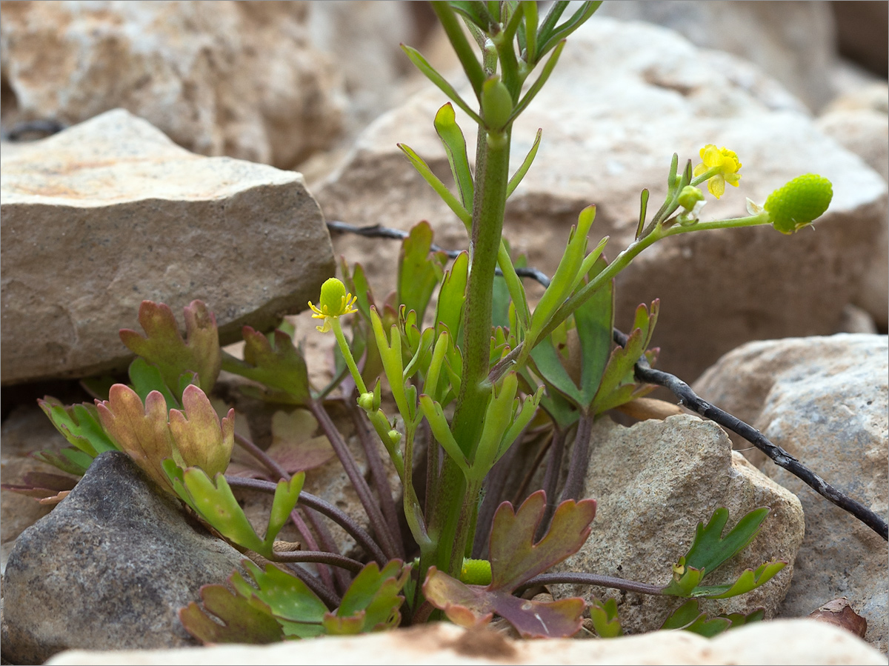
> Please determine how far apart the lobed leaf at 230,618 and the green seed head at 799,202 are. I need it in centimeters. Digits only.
9
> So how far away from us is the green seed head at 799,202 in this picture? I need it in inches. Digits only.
6
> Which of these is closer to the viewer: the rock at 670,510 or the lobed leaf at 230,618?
lobed leaf
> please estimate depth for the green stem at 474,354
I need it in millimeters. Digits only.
158
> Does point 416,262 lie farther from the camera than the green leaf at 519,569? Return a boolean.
true
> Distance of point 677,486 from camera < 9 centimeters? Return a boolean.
false
